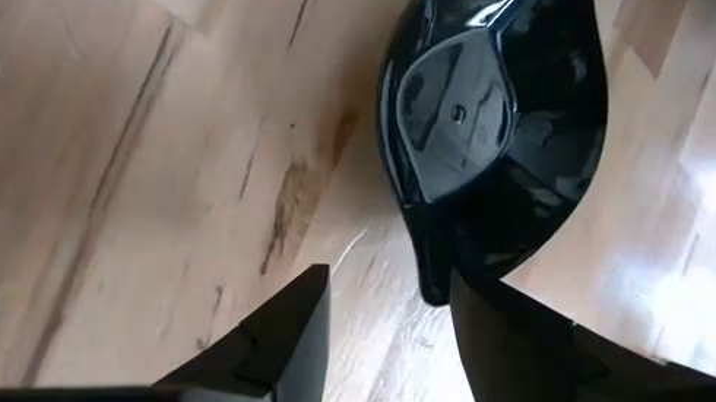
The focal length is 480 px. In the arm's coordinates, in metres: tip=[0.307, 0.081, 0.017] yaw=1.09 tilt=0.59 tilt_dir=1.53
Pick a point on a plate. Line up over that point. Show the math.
Plate: at (497, 98)
Where the gripper would land: (338, 256)
Error right in the picture ≈ 0.045 m
Error up in the picture ≈ 0.044 m
Picture right, in the arm's axes = (cos(yaw), sin(yaw)) = (cos(1.09), sin(1.09)) = (0.462, 0.887)
Picture up, in the arm's axes = (-sin(yaw), cos(yaw)) = (-0.887, 0.462)
Move = error right × picture right + error up × picture up = 0.045 × (0.462, 0.887) + 0.044 × (-0.887, 0.462) = (-0.018, 0.060) m
Goal = tip + move = (0.307, 0.081) + (-0.018, 0.060) = (0.289, 0.141) m
Length of the move = √((-0.018)² + 0.060²) = 0.063 m
Lined up before the move (within 0.02 m)? 0.063 ≥ 0.02, so no
